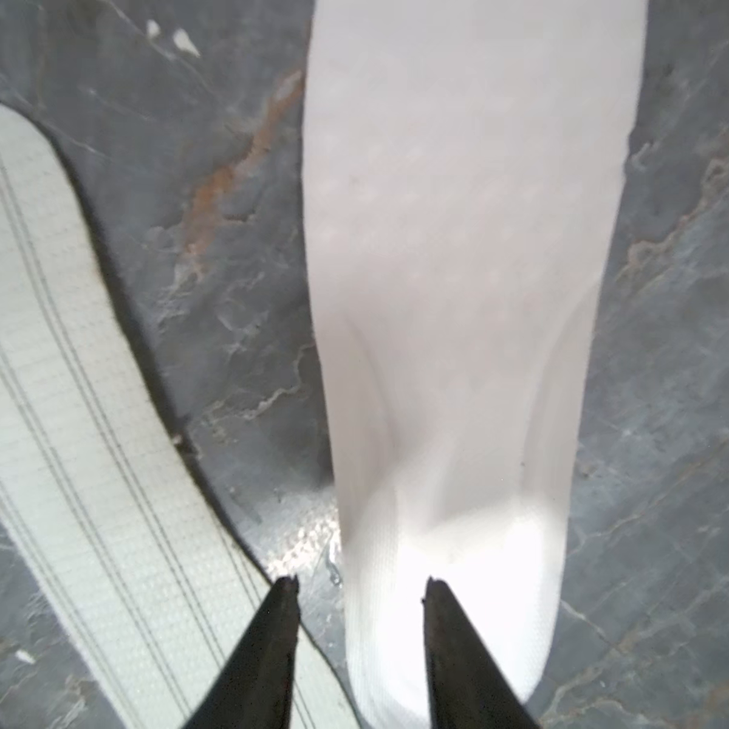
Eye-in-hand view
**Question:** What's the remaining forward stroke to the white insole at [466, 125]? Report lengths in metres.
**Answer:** About 0.05 metres.

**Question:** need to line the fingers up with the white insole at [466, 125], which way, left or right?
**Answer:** From what I can see, right.

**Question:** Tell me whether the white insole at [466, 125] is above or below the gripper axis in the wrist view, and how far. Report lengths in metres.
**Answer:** Should be 0.09 metres up.

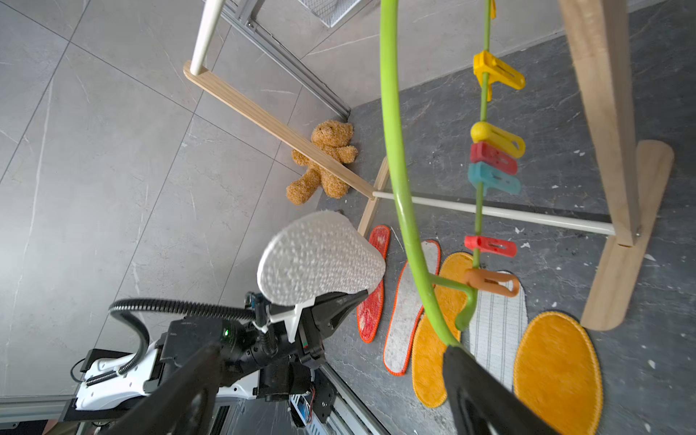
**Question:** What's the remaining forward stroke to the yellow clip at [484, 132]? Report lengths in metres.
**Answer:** About 0.14 metres.

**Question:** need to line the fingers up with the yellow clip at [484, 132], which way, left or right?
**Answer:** From what I can see, right.

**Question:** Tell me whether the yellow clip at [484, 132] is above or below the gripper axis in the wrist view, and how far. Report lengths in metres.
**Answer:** Should be 0.06 metres up.

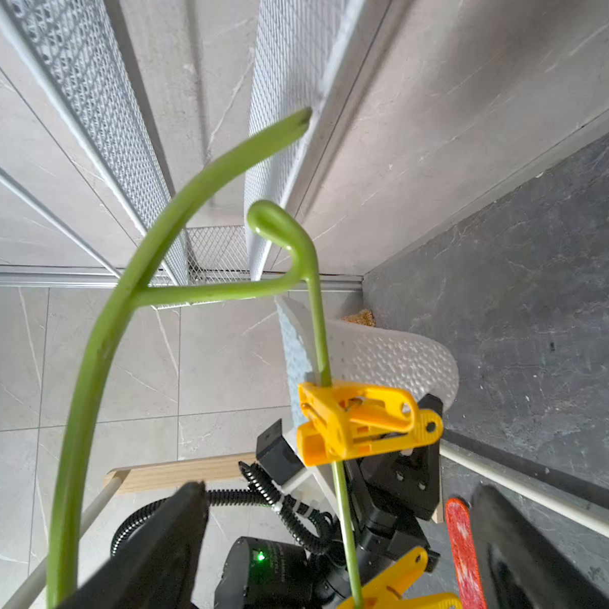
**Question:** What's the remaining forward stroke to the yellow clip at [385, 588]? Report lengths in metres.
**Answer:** About 0.06 metres.

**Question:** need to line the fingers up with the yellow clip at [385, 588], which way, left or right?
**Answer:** From what I can see, right.

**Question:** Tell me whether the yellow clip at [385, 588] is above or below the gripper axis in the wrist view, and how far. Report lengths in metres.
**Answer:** Should be 0.18 metres down.

